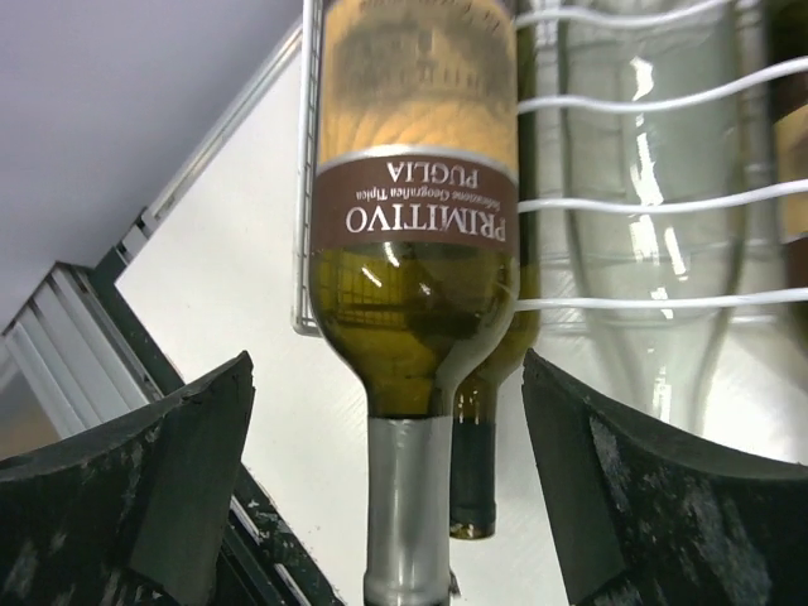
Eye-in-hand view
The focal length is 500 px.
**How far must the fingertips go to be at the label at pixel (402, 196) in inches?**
approximately 2.0 in

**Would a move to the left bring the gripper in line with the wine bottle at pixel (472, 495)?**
no

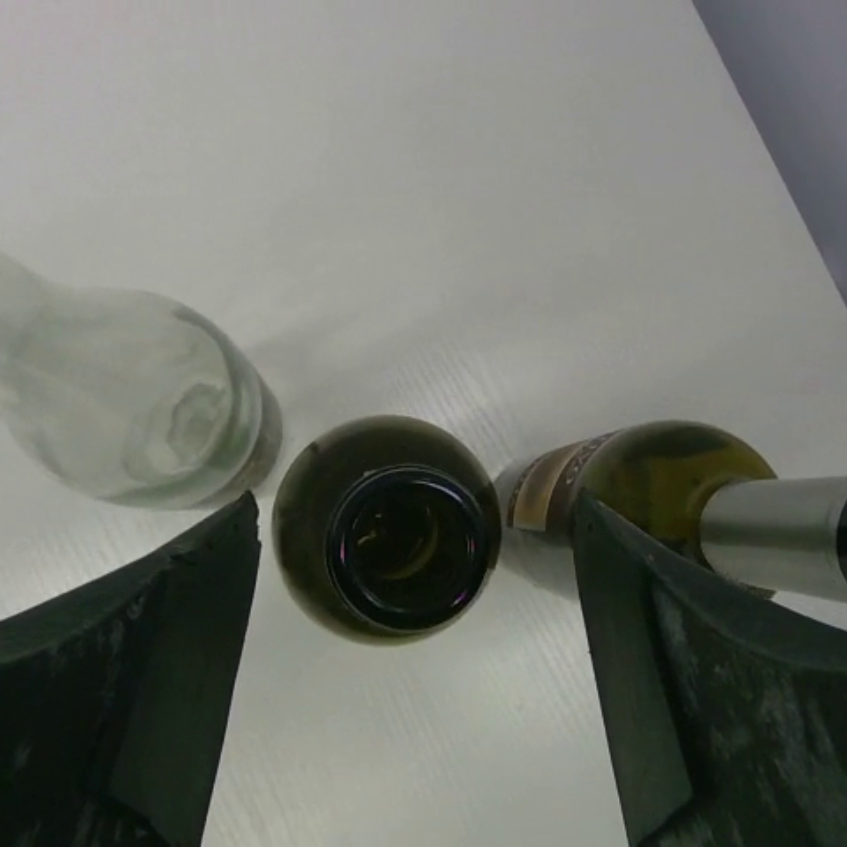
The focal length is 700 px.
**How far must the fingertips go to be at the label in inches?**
approximately 5.4 in

